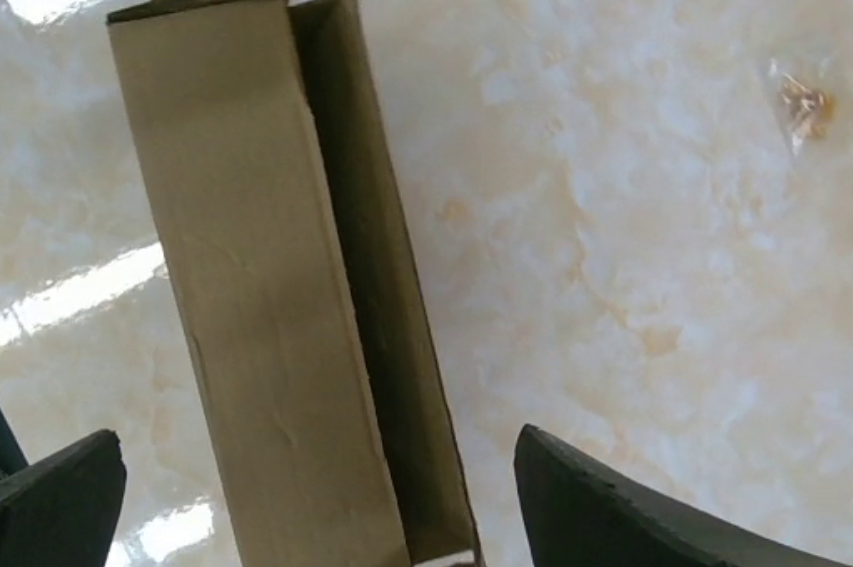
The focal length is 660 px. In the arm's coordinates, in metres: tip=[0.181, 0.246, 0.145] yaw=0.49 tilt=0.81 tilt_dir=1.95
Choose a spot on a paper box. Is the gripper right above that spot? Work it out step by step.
Paper box: pixel (279, 319)
Where the gripper would land: (306, 417)
Offset right in the image ≈ -0.008 m
Offset up in the image ≈ 0.028 m
Image right, in the arm's axes = (cos(yaw), sin(yaw)) = (cos(0.49), sin(0.49)) = (0.882, 0.471)
Image up, in the arm's axes = (-sin(yaw), cos(yaw)) = (-0.471, 0.882)
Move = offset right × image right + offset up × image up = -0.008 × (0.882, 0.471) + 0.028 × (-0.471, 0.882) = (-0.020, 0.021) m
Target = tip + move = (0.181, 0.246) + (-0.020, 0.021) = (0.161, 0.267) m
Distance to move = √((-0.020)² + 0.021²) = 0.029 m
Lined up (within 0.02 m)? 0.029 ≥ 0.02, so no
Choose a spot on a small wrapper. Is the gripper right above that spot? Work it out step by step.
Small wrapper: pixel (803, 97)
Where the gripper would land: (306, 417)
Offset right in the image ≈ 0.230 m
Offset up in the image ≈ 0.130 m
Image right, in the arm's axes = (cos(yaw), sin(yaw)) = (cos(0.49), sin(0.49)) = (0.882, 0.471)
Image up, in the arm's axes = (-sin(yaw), cos(yaw)) = (-0.471, 0.882)
Move = offset right × image right + offset up × image up = 0.230 × (0.882, 0.471) + 0.130 × (-0.471, 0.882) = (0.142, 0.223) m
Target = tip + move = (0.181, 0.246) + (0.142, 0.223) = (0.323, 0.469) m
Distance to move = √(0.142² + 0.223²) = 0.264 m
Lined up (within 0.02 m)? 0.264 ≥ 0.02, so no
